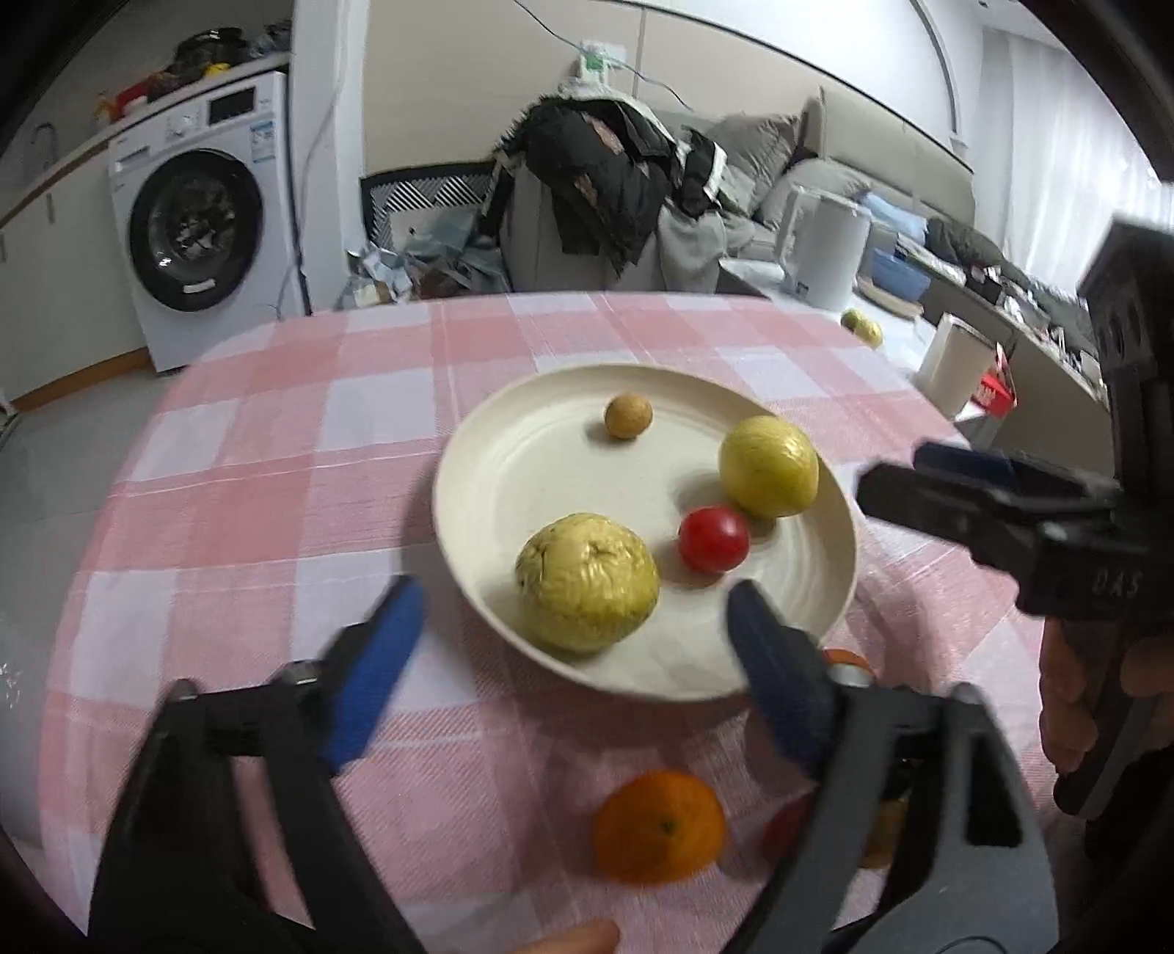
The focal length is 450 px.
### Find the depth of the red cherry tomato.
around 17.3 cm

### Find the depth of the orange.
around 9.0 cm

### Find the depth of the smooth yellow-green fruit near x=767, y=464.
around 18.7 cm

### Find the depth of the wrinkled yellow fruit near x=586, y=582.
around 13.3 cm

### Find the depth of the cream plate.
around 21.9 cm

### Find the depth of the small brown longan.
around 23.6 cm

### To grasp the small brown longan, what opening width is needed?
around 2.7 cm

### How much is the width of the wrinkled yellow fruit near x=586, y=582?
around 4.7 cm

